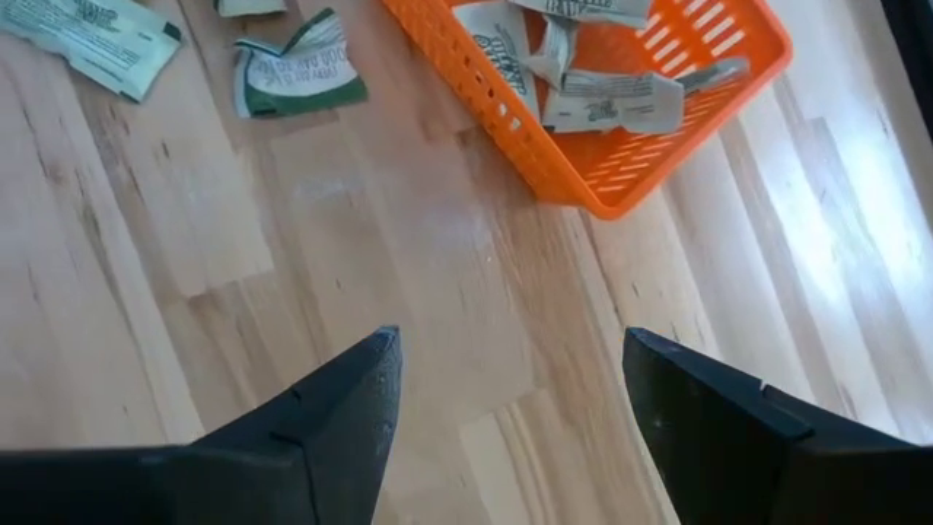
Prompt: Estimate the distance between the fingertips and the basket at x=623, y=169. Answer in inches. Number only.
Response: 4.3

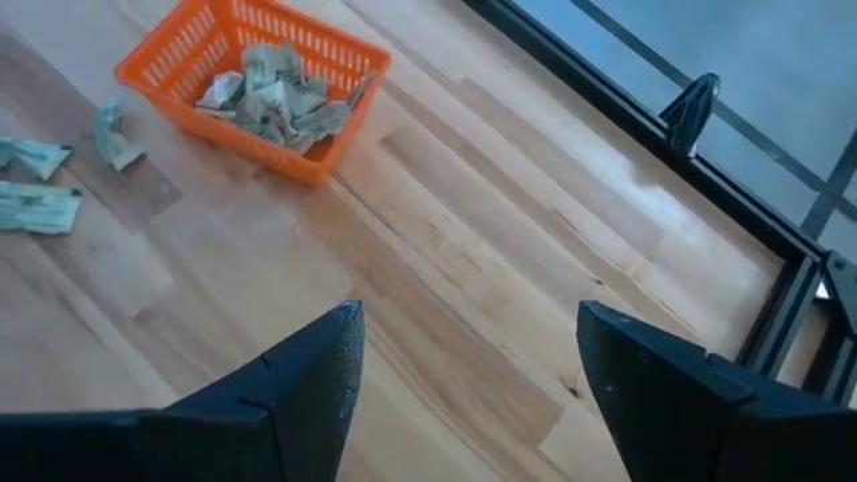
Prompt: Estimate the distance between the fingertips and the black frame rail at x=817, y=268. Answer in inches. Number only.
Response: 16.0

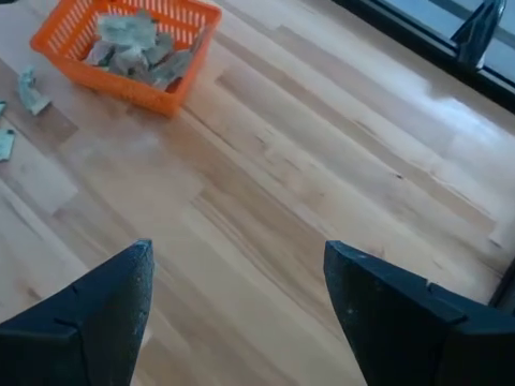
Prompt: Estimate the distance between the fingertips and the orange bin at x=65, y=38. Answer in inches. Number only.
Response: 13.3

